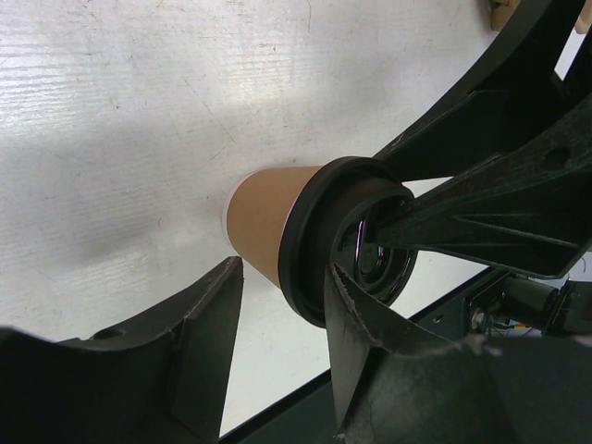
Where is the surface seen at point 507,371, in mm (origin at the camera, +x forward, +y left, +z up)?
(31, -18, -12)

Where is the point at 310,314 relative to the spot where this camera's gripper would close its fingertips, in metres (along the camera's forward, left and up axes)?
(0.016, -0.012, -0.023)

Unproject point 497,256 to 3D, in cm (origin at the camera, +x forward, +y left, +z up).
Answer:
(16.2, -9.1, -1.4)

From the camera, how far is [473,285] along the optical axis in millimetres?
472

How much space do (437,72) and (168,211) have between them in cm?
27.9

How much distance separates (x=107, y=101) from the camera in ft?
0.610

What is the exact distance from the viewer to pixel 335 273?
124mm

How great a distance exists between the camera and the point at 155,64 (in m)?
0.196

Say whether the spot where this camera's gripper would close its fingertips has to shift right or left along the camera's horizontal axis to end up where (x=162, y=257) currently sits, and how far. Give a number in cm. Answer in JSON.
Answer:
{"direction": "left", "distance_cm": 7.5}

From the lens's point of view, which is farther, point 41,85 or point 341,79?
point 341,79

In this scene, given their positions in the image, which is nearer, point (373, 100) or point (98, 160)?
point (98, 160)

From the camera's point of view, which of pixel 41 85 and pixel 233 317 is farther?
pixel 41 85

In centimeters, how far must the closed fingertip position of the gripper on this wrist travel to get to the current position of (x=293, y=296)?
1.8

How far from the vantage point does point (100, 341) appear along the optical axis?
65 millimetres

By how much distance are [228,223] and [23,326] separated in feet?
0.393

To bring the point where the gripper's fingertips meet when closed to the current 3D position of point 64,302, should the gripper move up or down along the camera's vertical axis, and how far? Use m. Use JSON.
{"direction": "down", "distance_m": 0.024}

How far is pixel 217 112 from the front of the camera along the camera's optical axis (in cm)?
22.2

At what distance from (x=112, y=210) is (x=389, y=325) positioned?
171mm

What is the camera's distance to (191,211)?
22.5 centimetres

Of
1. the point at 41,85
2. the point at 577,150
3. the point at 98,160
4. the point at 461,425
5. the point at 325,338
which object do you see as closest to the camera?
the point at 461,425

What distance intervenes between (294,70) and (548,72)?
149 millimetres

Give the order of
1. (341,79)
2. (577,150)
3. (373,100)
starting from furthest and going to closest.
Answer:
(373,100) > (341,79) > (577,150)

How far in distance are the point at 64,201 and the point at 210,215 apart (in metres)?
0.081

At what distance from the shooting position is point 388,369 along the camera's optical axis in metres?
0.045

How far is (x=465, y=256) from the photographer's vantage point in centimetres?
16.6

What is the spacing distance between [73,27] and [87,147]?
5.6cm

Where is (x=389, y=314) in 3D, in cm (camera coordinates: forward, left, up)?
(9.0, -2.4, -2.2)
